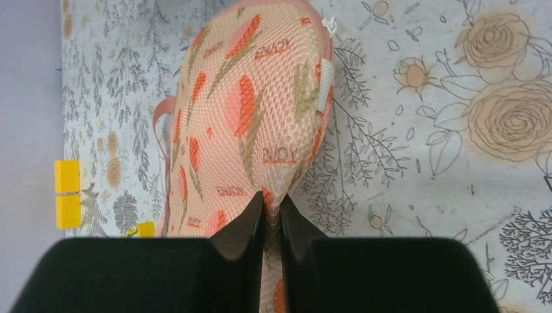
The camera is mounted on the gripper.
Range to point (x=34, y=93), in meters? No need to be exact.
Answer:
0.46 meters
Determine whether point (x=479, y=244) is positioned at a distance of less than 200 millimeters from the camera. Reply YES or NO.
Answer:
YES
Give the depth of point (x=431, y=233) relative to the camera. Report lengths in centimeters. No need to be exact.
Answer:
16 centimeters
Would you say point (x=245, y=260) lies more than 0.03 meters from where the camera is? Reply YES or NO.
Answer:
YES
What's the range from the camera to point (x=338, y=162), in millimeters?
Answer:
188 millimeters
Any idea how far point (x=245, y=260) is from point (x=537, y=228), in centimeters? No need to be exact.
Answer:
15 centimeters
